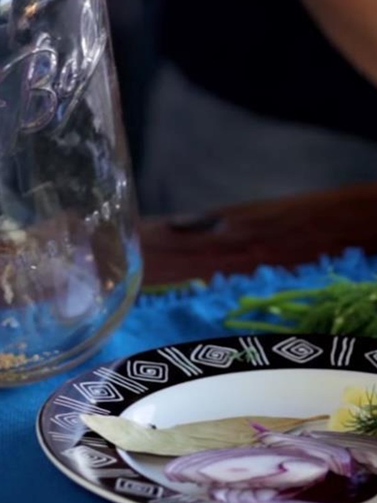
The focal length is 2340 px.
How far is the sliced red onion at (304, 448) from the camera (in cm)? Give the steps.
Endpoints: (263, 432), (357, 468)
Actual size ≈ 3.6 cm
Apparent size = √((357 − 263)² + (468 − 432)²) = 101 px
Depth = focal length × actual size / apparent size = 2340 × 3.6 / 101 = 83.4 cm
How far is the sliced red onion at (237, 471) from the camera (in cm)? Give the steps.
Endpoints: (165, 467), (330, 471)
Actual size ≈ 5.8 cm
Apparent size = √((330 − 165)² + (471 − 467)²) = 165 px
Depth = focal length × actual size / apparent size = 2340 × 5.8 / 165 = 82.3 cm
